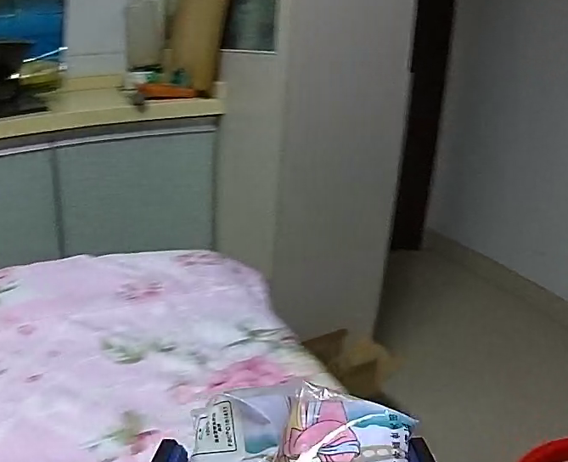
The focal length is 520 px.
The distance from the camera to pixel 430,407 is 137.3 cm.
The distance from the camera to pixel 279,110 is 98.3 cm.
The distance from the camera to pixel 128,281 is 49.5 cm.
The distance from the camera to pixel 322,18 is 94.6 cm.
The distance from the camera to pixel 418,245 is 257.0 cm.
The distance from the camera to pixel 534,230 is 203.8 cm.
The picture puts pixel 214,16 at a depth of 112.6 cm.
